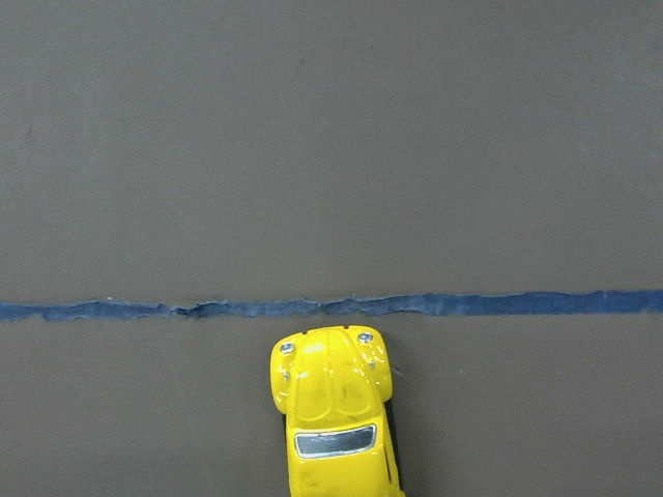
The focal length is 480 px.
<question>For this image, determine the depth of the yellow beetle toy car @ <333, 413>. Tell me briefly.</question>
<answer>Around 17.8 centimetres.</answer>
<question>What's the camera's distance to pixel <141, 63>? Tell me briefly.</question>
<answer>Roughly 21.6 centimetres from the viewpoint.</answer>
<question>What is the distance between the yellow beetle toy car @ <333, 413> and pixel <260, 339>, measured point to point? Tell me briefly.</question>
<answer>~5.0 centimetres</answer>
